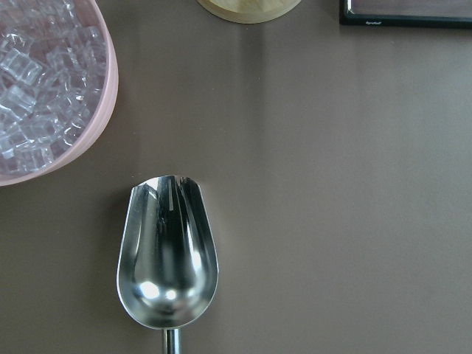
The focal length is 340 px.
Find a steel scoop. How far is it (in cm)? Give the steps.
Location: (167, 263)
Edges: (159, 328), (182, 177)
Apparent size = sqrt((182 - 159)**2 + (328 - 177)**2) = 153 px
True size ~ 14.6 cm
Distance from the camera = focal length * true size / apparent size = 340 * 14.6 / 153 = 32.4 cm
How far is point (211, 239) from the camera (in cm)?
33.1
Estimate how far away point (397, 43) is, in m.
0.36
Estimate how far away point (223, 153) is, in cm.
36.2
